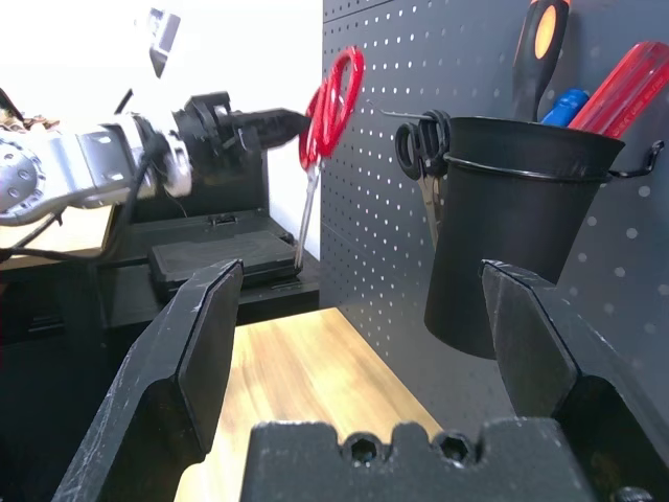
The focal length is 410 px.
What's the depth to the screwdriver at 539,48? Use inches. 9.2 inches, roughly.
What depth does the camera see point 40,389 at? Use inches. The camera is 28.8 inches from point 40,389.
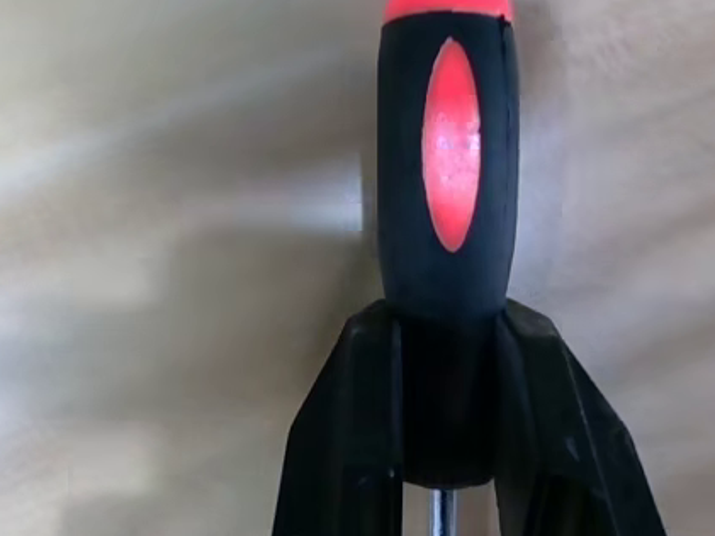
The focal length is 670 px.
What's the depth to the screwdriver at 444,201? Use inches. 4.0 inches, roughly.
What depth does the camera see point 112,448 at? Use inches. The camera is 4.8 inches from point 112,448.
